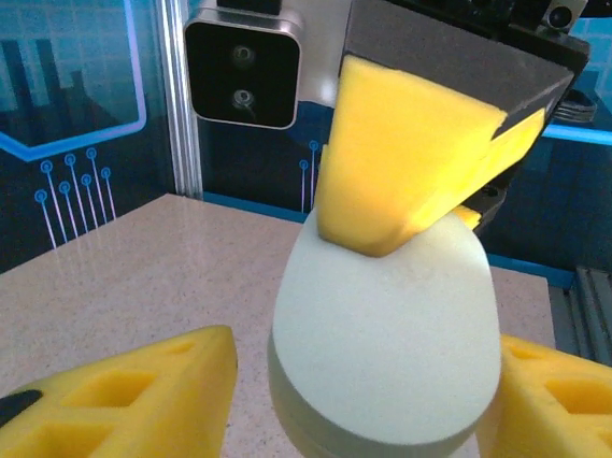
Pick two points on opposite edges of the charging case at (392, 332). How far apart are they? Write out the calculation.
Physical size: about 4.1 cm
Edge pixels: (271, 332), (499, 332)
Size in pixels = 499 - 271 = 228 px
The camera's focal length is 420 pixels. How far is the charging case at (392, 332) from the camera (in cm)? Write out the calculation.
Depth = focal length * physical size / size in pixels = 420 * 4.1 / 228 = 7.6 cm
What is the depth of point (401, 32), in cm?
9.2
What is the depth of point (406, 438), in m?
0.062
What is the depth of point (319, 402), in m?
0.065
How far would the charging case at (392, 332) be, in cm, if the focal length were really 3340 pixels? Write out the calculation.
Depth = focal length * physical size / size in pixels = 3340 * 4.1 / 228 = 60.1 cm
